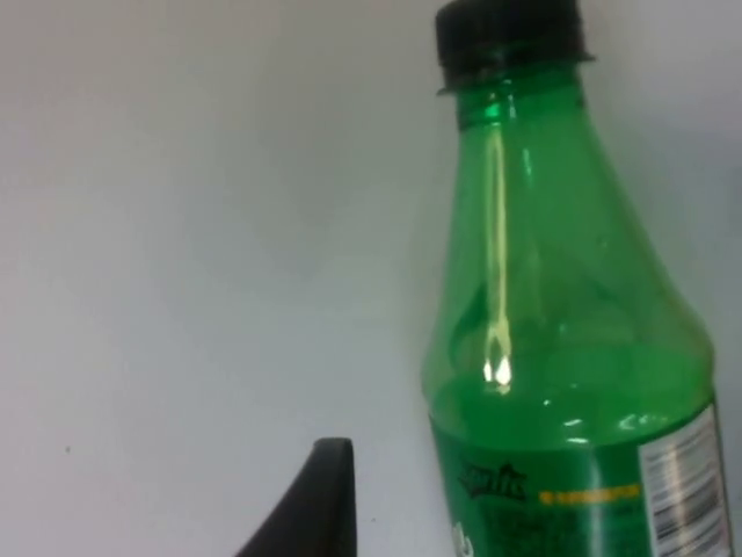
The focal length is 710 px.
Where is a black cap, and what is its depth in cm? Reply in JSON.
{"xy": [488, 37], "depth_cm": 14.1}
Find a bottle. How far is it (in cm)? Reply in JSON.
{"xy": [568, 382], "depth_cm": 13.8}
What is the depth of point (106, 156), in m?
0.175
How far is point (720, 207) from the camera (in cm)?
18.1
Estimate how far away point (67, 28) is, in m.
0.169
